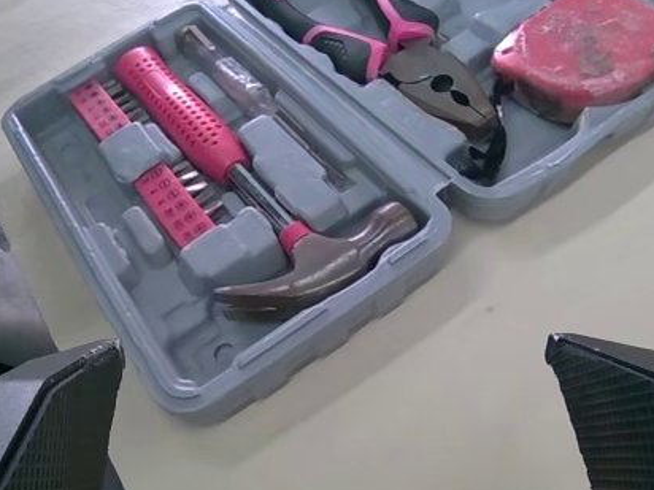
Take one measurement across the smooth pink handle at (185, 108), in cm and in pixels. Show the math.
Actual span ~ 2.1 cm
Edge pixels: (165, 129), (198, 97)
Span in pixels = sqrt((198 - 165)**2 + (129 - 97)**2) = 46 px
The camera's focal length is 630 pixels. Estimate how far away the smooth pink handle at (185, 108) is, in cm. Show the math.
Distance from the camera = focal length * actual span / span in pixels = 630 * 2.1 / 46 = 28.8 cm
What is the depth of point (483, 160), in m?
0.234
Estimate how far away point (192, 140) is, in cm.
26.7
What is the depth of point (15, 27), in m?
0.384
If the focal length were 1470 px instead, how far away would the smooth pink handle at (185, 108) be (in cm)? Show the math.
Distance from the camera = focal length * actual span / span in pixels = 1470 * 2.1 / 46 = 67.1 cm
